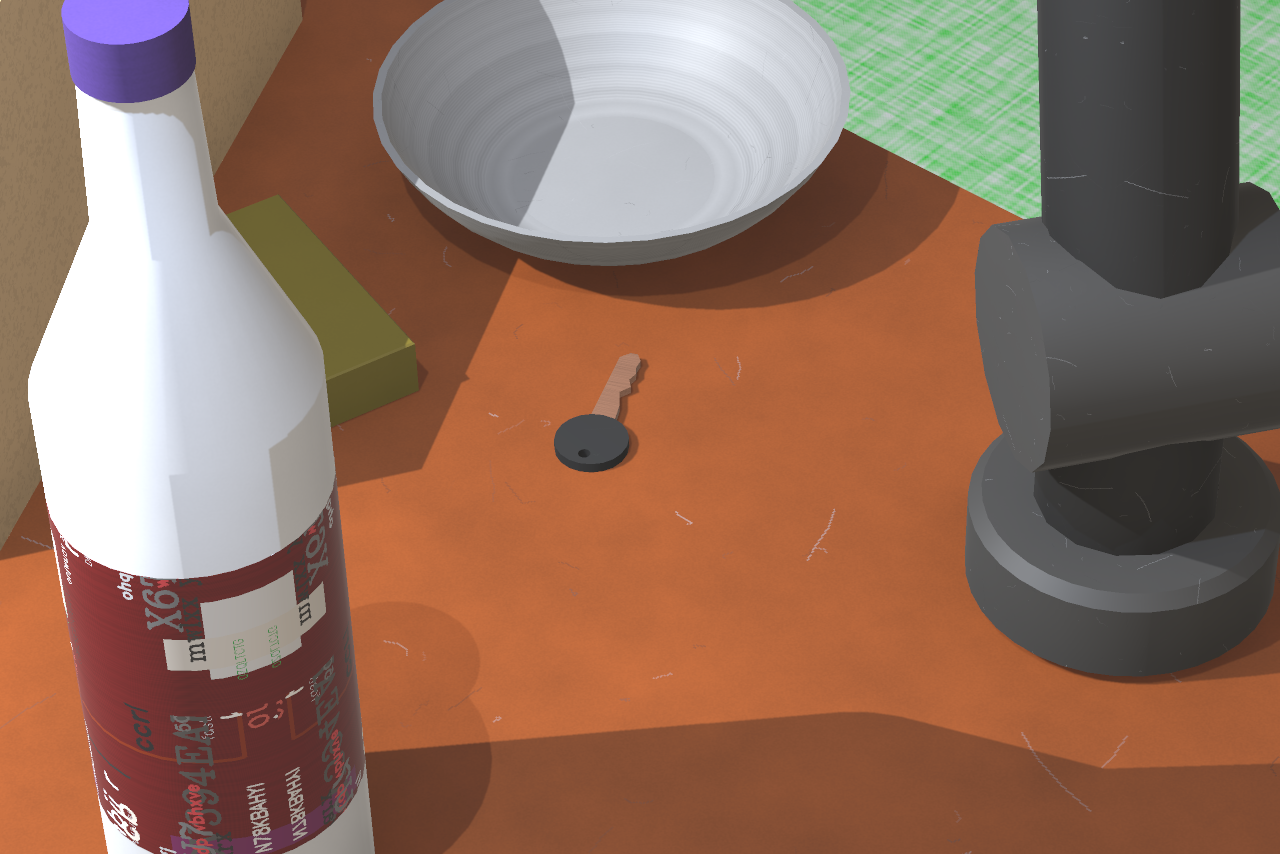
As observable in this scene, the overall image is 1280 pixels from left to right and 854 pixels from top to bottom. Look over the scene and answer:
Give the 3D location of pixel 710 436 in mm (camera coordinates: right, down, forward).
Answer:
(23, 3, 1207)

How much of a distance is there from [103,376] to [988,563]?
0.32 m

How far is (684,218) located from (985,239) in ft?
0.70

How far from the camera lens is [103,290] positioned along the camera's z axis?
91.2 cm

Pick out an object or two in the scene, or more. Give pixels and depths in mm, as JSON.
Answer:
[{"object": "bottle", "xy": [192, 486], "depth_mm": 927}]

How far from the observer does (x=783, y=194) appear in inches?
48.62

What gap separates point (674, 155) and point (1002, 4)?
149.3 cm

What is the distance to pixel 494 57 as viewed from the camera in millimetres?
1330

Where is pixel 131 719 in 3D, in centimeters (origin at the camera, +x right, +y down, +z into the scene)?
(-13.6, 7.8, 98.9)

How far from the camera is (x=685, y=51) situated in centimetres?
133.7

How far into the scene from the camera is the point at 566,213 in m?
1.29

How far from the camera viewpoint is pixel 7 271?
1.14 m

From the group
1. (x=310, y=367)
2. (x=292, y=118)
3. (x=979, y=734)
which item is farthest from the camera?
(x=292, y=118)

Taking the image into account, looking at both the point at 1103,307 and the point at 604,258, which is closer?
the point at 1103,307

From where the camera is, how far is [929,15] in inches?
108.60

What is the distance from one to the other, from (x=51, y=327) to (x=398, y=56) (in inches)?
15.09

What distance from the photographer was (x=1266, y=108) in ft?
8.74

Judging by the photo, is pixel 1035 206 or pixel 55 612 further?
pixel 1035 206
